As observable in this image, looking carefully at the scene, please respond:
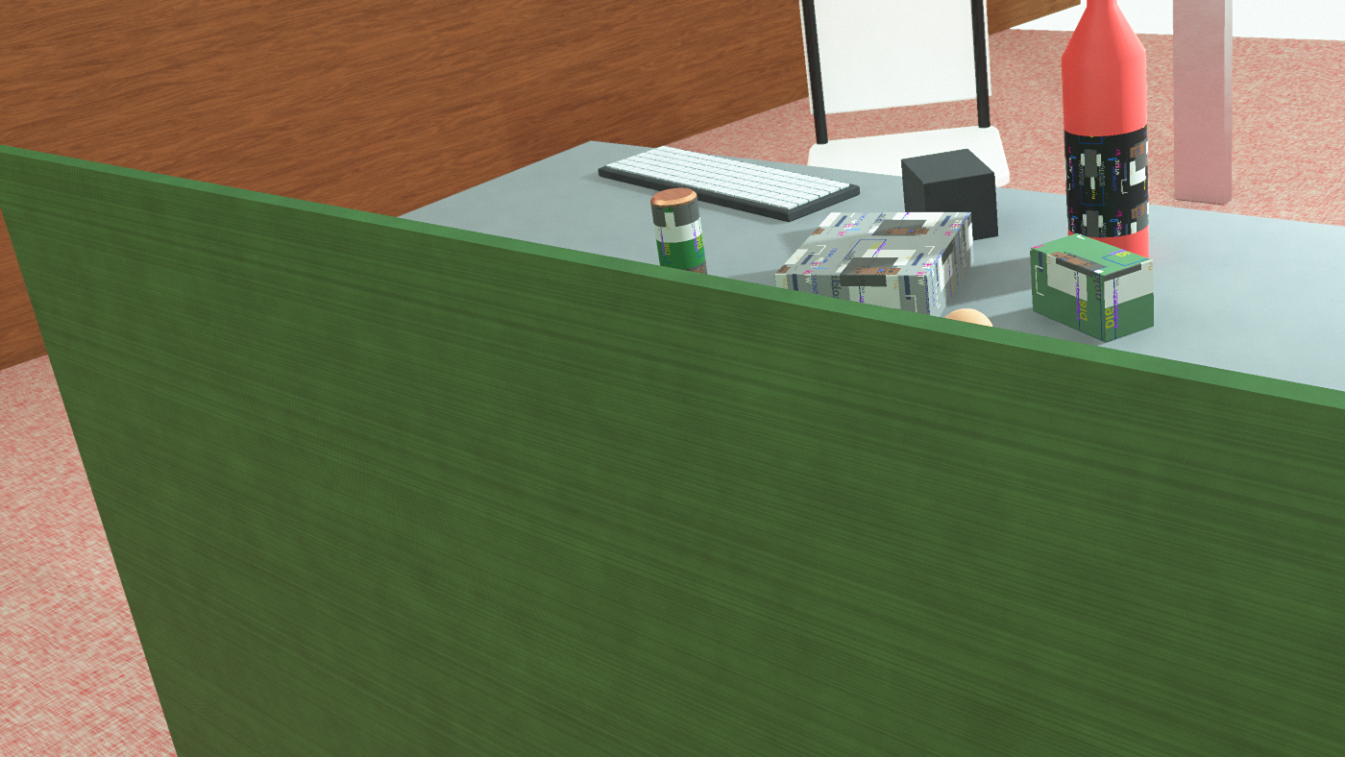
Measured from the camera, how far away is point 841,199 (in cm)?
208.2

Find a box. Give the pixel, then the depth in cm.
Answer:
(885, 259), 167.8 cm

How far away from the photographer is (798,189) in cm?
210.6

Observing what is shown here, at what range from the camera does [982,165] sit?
1875mm

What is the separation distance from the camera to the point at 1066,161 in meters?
1.715

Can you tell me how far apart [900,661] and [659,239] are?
2.566 feet

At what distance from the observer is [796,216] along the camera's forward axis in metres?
2.041

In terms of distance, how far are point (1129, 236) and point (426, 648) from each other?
87.6 centimetres

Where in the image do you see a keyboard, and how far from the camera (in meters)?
[731,183], 2.183 meters

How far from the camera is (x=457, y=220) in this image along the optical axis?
7.398 ft

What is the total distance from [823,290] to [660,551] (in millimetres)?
522

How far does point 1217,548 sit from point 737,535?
38.8cm

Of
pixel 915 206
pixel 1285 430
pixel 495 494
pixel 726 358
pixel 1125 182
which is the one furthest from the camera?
pixel 915 206

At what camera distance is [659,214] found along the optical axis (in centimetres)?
174.8

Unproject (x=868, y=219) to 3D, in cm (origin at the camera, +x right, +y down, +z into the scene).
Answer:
(22.9, -18.5, 180.9)

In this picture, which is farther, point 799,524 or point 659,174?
point 659,174

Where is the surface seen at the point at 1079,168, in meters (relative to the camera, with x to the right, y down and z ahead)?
(0.444, -0.229, 1.695)

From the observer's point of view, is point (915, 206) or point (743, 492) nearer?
point (743, 492)

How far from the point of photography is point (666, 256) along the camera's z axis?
1768 mm
